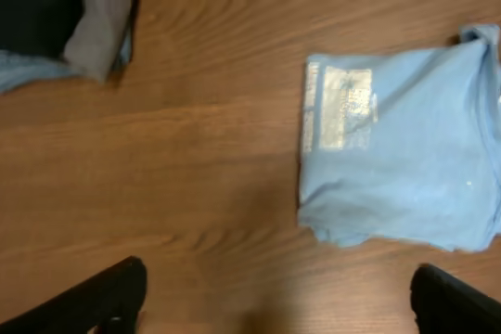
Is the T-shirt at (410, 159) located on the left relative to the gripper in this image? (yes/no) Answer: no
With 400 mm more along my pointing direction, would I still be short of the T-shirt? (yes/no) Answer: no
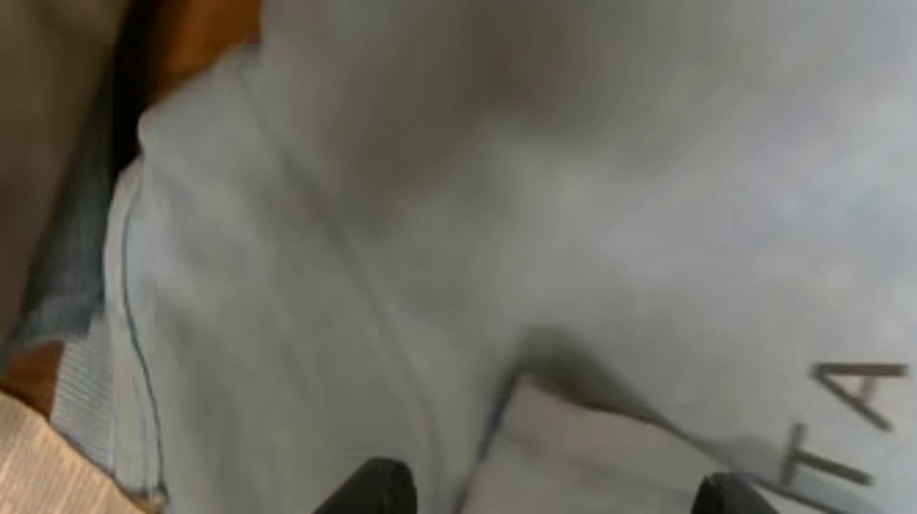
Is the light blue cotton T-shirt at (780, 20) located on the left relative to the gripper in this image? (yes/no) Answer: no
With 100 mm more along my pointing direction, would I still be short of the woven off-white neck label at (45, 493)? (yes/no) Answer: no
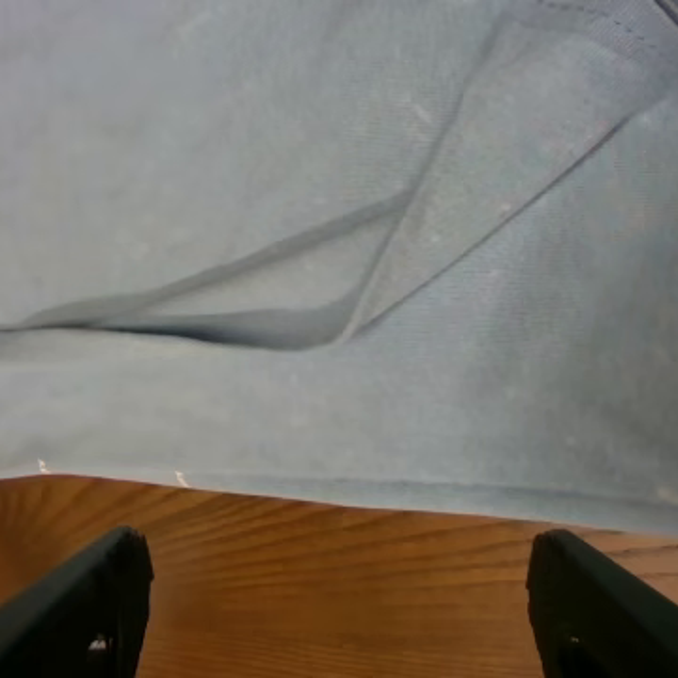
Is the hem at (494, 494) located on the left relative to the gripper in this image? (yes/no) Answer: no
With 79 mm more along my pointing direction, would I still be short of the hem at (494, 494)? (yes/no) Answer: yes
